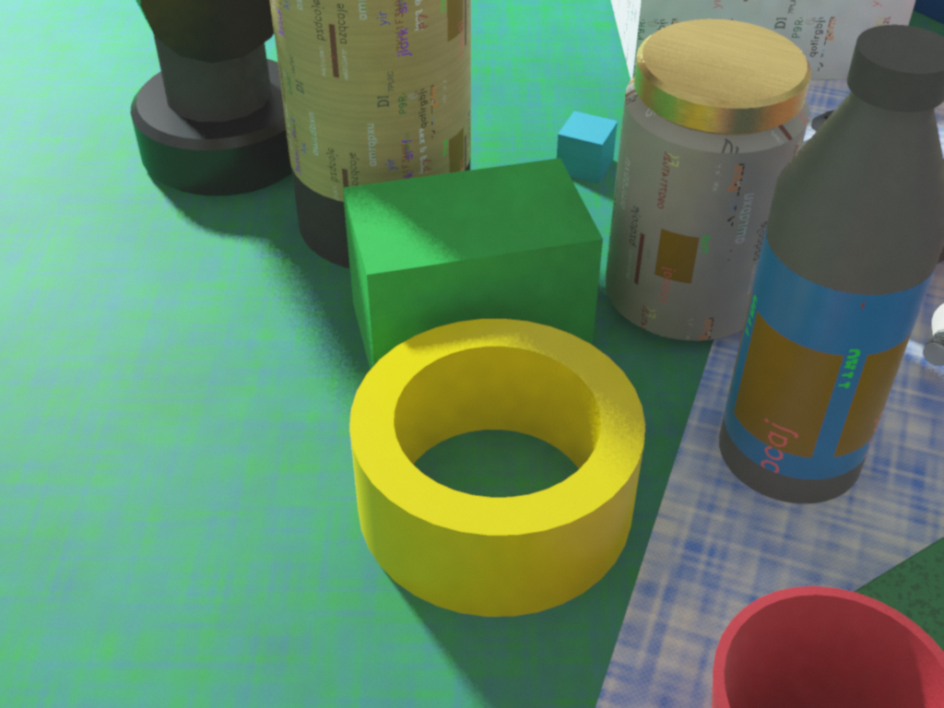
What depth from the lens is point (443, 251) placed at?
1.505 feet

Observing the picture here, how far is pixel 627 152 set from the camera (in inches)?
18.59

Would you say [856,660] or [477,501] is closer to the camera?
[856,660]

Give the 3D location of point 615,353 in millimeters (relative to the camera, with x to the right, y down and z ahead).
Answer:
(64, 0, 512)

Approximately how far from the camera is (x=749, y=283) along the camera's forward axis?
493 mm

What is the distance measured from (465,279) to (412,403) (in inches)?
2.25

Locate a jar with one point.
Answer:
(701,172)

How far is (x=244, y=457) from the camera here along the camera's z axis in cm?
46.6

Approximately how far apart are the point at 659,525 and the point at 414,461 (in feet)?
0.333

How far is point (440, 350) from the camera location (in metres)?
0.443

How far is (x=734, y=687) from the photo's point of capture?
33.5cm

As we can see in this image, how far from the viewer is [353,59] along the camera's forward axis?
18.66 inches

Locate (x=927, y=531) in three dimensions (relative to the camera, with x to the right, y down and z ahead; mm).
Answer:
(176, 68, 440)

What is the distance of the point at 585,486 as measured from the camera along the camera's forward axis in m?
0.394

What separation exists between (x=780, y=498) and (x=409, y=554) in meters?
0.152

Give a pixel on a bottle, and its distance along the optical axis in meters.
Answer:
(841, 277), 0.372 meters

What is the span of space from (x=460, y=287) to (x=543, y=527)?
0.402 ft

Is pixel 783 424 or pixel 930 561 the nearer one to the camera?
pixel 930 561

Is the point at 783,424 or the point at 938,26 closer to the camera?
the point at 783,424
